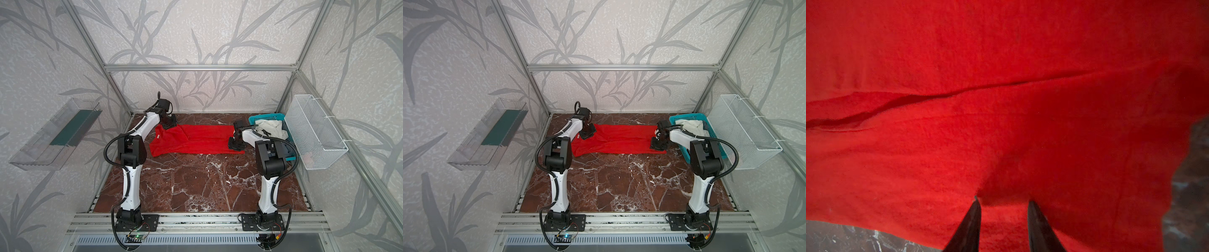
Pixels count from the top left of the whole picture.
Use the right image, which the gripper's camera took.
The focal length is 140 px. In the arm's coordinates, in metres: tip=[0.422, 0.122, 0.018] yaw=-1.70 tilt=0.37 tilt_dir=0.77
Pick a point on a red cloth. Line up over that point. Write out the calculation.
Red cloth: pixel (1002, 131)
Where the gripper would land: (1002, 203)
Gap right in the picture ~ -0.001 m
Gap up in the picture ~ 0.048 m
Picture right, in the arm's axes = (cos(yaw), sin(yaw)) = (cos(-1.70), sin(-1.70)) = (-0.129, -0.992)
Picture up, in the arm's axes = (-sin(yaw), cos(yaw)) = (0.992, -0.129)
Move = gap right * picture right + gap up * picture up = -0.001 * (-0.129, -0.992) + 0.048 * (0.992, -0.129) = (0.048, -0.005) m
Goal = tip + move = (0.422, 0.122) + (0.048, -0.005) = (0.470, 0.117) m
Length of the move = sqrt(0.048**2 + (-0.005)**2) = 0.048 m
Lined up already (within 0.02 m)? 0.048 >= 0.02, so no
